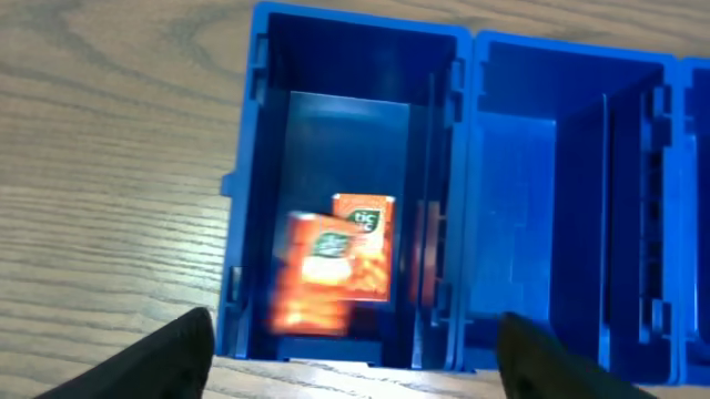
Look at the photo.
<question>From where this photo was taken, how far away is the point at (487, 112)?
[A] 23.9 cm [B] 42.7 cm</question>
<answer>[A] 23.9 cm</answer>
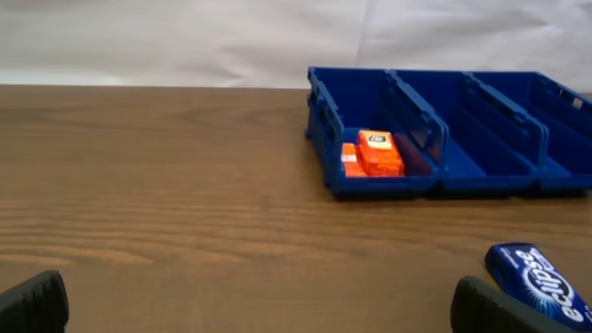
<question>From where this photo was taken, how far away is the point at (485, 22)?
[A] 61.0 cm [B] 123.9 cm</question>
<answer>[A] 61.0 cm</answer>
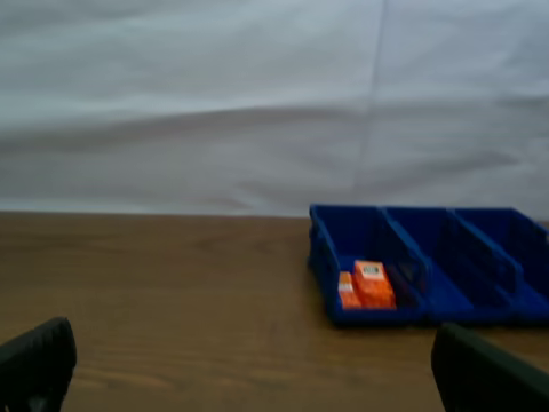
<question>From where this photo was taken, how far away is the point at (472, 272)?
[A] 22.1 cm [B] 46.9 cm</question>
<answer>[B] 46.9 cm</answer>
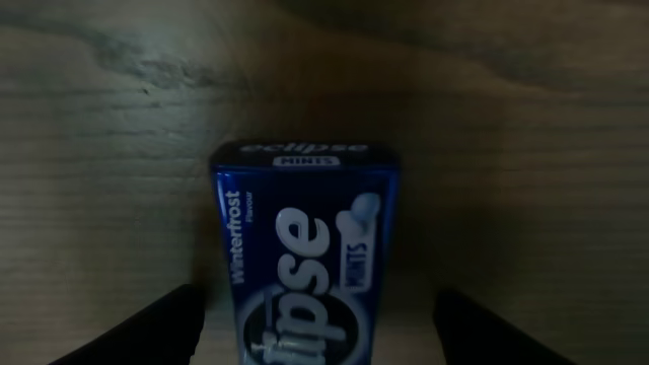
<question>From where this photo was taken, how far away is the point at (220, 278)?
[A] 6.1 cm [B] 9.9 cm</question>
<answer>[B] 9.9 cm</answer>
